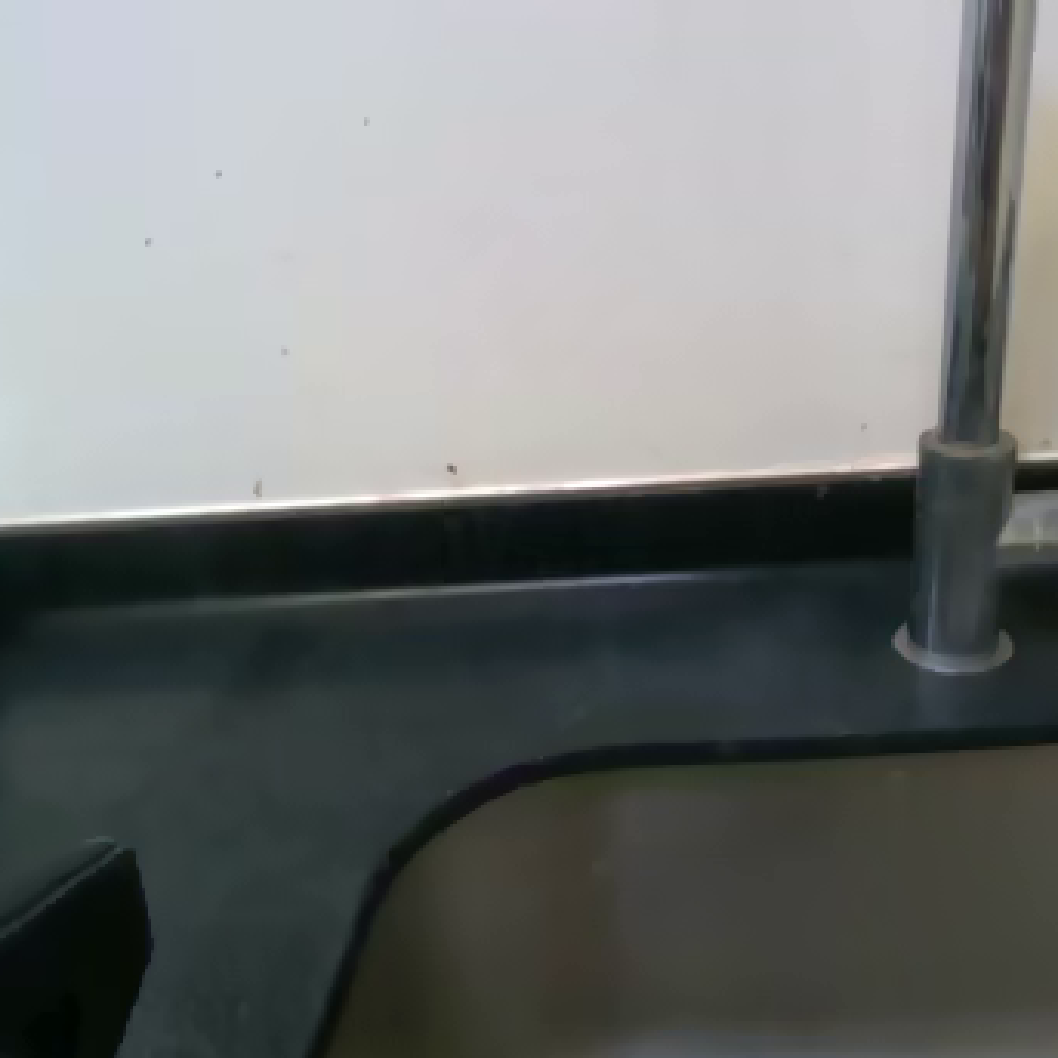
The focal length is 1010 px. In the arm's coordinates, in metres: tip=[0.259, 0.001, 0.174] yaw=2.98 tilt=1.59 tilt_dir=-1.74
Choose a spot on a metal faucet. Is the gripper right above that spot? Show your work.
Metal faucet: at (979, 309)
Where the gripper would land: below the picture
Offset right in the picture ≈ 0.117 m
Offset up in the picture ≈ 0.298 m
Picture right, in the arm's axes = (cos(yaw), sin(yaw)) = (cos(2.98), sin(2.98)) = (-0.987, 0.161)
Picture up, in the arm's axes = (-sin(yaw), cos(yaw)) = (-0.161, -0.987)
Move = offset right × picture right + offset up × picture up = 0.117 × (-0.987, 0.161) + 0.298 × (-0.161, -0.987) = (-0.163, -0.275) m
Goal = tip + move = (0.259, 0.001) + (-0.163, -0.275) = (0.096, -0.274) m
Length of the move = √((-0.163)² + (-0.275)²) = 0.320 m
Lined up (within 0.02 m)? 0.320 ≥ 0.02, so no
